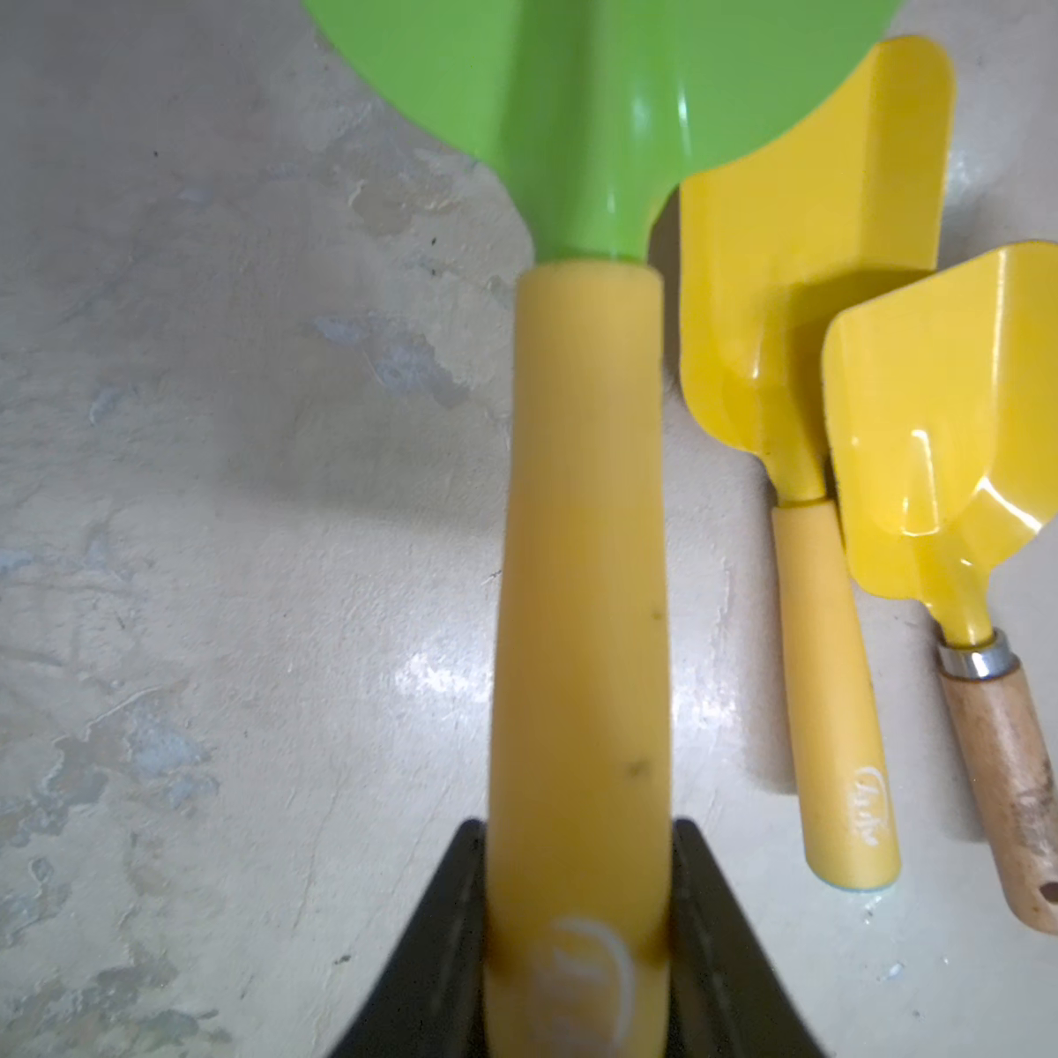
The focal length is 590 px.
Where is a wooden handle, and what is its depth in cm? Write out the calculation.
Position in the image: (993, 714)
Endpoints: (984, 680), (1055, 933)
Apparent size = √((1055 − 984)² + (933 − 680)²) = 263 px
True size ≈ 7.6 cm
Depth = focal length × true size / apparent size = 590 × 7.6 / 263 = 17.0 cm
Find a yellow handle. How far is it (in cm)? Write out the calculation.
Position in the image: (852, 853)
Endpoints: (798, 506), (858, 889)
Apparent size = √((858 − 798)² + (889 − 506)²) = 388 px
True size ≈ 9.9 cm
Depth = focal length × true size / apparent size = 590 × 9.9 / 388 = 15.1 cm
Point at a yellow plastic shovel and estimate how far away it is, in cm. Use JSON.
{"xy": [952, 365], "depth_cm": 15.0}
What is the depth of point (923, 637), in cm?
18.6
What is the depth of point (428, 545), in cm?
15.8
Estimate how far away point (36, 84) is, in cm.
12.6
